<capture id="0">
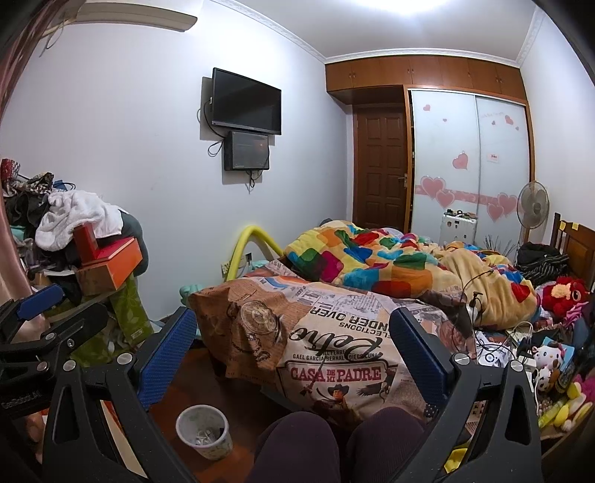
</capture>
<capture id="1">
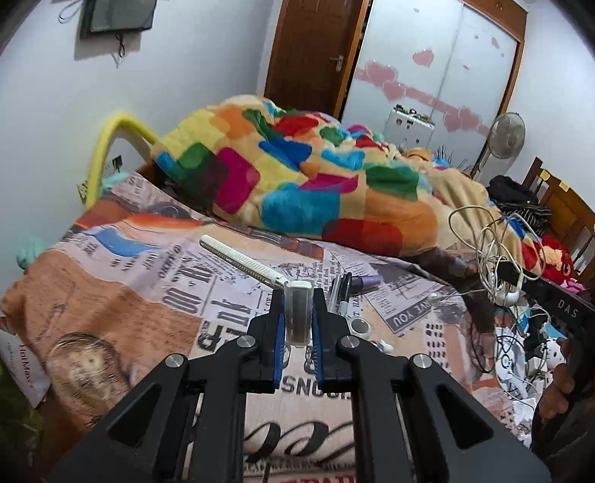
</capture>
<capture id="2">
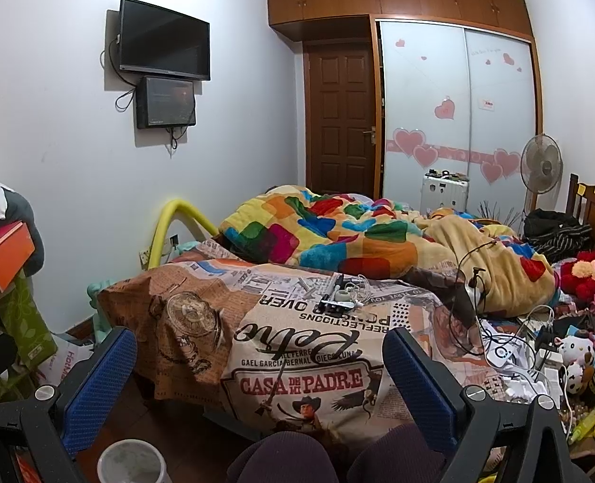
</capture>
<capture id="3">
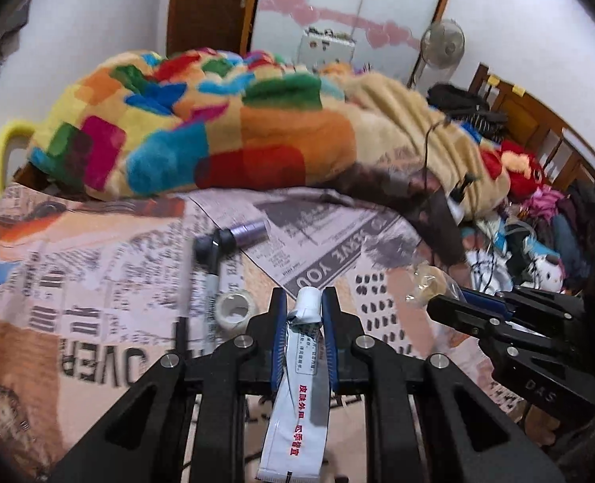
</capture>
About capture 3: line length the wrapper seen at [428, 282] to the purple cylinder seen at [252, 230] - 0.2 m
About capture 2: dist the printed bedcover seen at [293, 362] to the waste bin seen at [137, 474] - 0.6 m
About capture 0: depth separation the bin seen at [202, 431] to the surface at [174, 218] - 0.6 m
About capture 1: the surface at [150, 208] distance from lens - 0.5 m
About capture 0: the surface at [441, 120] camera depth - 1.8 m
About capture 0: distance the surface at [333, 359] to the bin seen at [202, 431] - 0.6 m
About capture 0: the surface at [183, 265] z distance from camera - 1.4 m
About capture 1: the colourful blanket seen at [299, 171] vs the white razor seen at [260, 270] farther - The colourful blanket
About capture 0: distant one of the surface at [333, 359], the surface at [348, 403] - The surface at [333, 359]
